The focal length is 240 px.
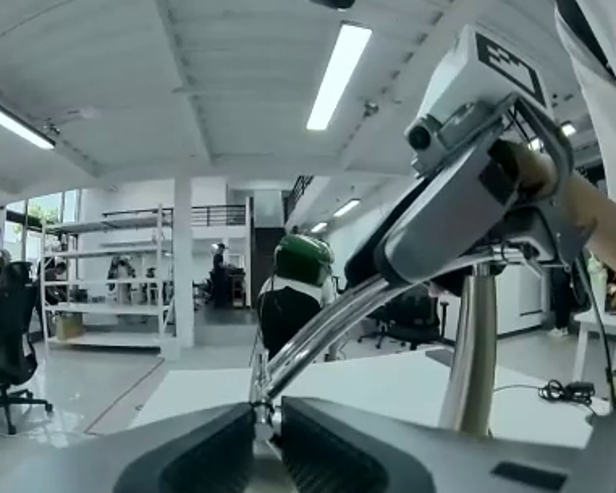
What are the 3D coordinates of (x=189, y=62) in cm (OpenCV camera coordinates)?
(-97.1, -168.2, 178.7)

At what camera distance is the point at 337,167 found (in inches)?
160.24

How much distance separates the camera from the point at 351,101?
266.5cm

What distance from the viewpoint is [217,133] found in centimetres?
296.4

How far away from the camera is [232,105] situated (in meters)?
2.51

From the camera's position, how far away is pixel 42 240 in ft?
7.16

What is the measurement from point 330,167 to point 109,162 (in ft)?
11.37

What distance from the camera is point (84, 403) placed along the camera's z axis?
3.907 feet

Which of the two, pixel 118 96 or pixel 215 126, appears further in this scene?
pixel 215 126

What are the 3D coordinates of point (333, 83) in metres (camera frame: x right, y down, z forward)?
(0.242, -1.345, 1.881)

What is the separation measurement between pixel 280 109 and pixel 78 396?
353.9 cm

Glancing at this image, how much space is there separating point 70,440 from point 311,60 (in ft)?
11.40

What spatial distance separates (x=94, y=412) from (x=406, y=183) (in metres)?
5.38

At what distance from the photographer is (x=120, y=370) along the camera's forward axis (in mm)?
1870

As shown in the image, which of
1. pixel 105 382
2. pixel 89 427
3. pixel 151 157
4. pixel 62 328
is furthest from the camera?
pixel 151 157

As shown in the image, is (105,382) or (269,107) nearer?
(105,382)

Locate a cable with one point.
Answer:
[560, 388]

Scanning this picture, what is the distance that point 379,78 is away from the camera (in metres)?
2.30
